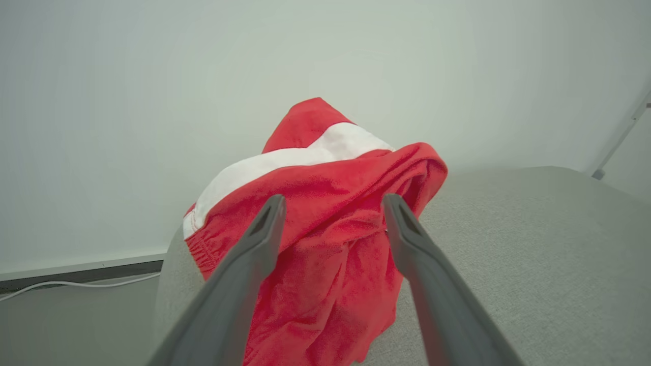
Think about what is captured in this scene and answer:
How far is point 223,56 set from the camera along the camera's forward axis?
391mm

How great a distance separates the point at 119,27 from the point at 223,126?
0.643ft

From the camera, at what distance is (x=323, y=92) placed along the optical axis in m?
0.473

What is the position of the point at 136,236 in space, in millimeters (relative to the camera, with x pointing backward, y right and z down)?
(-544, -417, 122)

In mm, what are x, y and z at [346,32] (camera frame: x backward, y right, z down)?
(-417, 35, -250)

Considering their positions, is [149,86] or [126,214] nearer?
[149,86]

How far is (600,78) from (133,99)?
0.954m

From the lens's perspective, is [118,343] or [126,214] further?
[126,214]

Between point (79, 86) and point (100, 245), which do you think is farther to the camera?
point (100, 245)

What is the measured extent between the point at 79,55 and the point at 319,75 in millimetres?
354

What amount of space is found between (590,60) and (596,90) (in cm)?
9.9

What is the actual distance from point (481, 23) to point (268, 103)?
0.397 meters

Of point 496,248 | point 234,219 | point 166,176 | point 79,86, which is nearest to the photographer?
point 234,219

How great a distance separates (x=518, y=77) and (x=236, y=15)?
55.2 cm

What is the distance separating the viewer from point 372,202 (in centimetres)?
14.3

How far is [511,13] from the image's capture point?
0.422 metres

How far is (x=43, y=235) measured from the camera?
1.540 feet

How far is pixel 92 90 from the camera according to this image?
36.3cm

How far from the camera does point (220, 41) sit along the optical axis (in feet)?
1.240

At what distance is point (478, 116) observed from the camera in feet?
1.839

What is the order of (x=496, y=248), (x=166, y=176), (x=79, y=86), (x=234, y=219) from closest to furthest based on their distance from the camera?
(x=234, y=219)
(x=496, y=248)
(x=79, y=86)
(x=166, y=176)

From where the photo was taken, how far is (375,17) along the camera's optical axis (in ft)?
1.343

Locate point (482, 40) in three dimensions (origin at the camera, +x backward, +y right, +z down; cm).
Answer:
(-44.6, 28.5, -25.6)
